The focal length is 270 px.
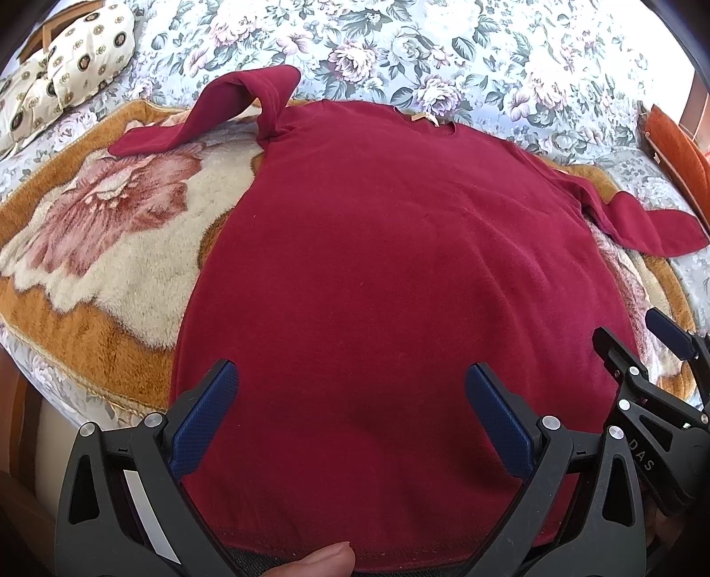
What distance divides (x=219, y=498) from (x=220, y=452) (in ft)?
0.075

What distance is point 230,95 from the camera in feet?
0.669

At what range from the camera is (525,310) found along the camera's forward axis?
149mm

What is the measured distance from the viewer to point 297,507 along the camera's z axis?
0.287 ft

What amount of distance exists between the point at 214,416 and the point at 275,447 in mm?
33

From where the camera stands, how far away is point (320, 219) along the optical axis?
173 millimetres

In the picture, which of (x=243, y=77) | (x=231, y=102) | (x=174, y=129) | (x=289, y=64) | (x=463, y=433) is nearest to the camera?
(x=463, y=433)

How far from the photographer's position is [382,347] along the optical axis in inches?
5.16

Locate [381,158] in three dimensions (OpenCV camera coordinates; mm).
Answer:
(28, -124, 235)

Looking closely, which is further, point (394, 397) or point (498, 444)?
point (394, 397)

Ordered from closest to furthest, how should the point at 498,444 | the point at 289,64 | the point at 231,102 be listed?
the point at 498,444 → the point at 231,102 → the point at 289,64

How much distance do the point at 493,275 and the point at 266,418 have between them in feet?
0.502

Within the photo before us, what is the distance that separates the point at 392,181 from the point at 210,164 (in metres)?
0.176

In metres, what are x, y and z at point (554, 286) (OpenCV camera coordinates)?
(0.153, -0.003, 0.165)

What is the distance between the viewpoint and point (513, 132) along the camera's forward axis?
0.374m

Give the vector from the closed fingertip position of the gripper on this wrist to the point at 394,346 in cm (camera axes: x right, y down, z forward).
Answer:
(2.1, -0.7, 0.1)

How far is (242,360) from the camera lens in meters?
0.122

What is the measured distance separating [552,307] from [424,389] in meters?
0.117

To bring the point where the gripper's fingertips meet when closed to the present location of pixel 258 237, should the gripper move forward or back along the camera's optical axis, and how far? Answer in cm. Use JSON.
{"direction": "forward", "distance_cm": 3.0}

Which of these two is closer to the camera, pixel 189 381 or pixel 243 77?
pixel 189 381

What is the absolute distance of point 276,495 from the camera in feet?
0.294

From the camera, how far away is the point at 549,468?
46mm

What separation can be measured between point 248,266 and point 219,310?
0.031m

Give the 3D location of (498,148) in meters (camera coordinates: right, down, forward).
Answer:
(0.217, -0.210, 0.324)

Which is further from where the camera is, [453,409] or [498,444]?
[453,409]

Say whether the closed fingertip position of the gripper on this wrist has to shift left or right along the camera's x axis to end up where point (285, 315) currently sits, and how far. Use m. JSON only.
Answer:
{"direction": "left", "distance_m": 0.033}

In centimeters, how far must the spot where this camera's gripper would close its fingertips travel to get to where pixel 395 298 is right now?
4.1
